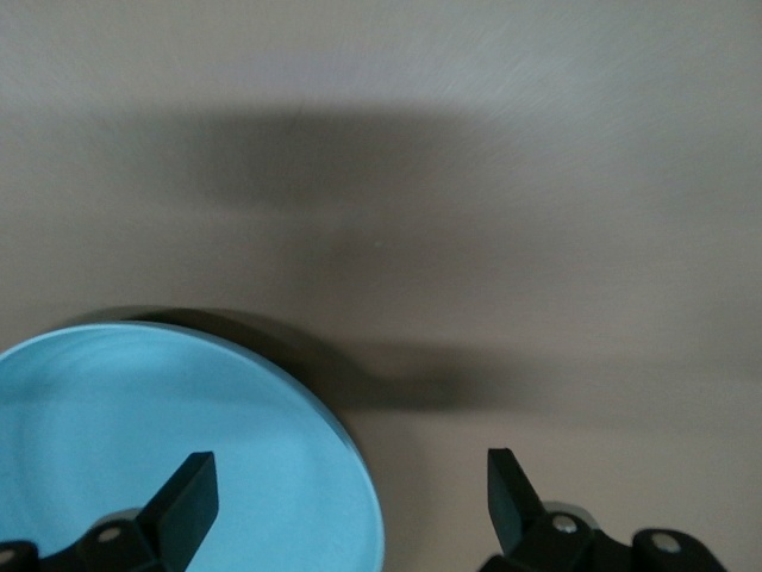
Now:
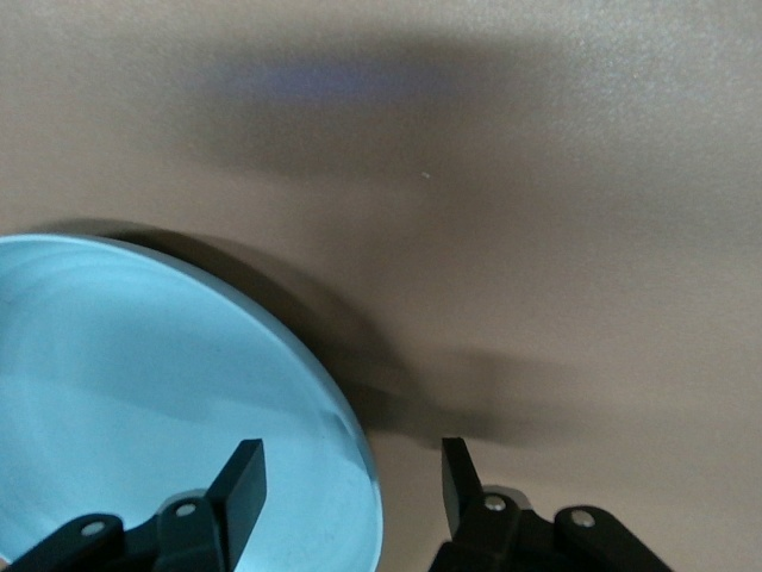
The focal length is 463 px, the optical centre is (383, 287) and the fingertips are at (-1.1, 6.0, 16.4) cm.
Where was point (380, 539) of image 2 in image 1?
[382, 534]
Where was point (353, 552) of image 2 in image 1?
[362, 558]
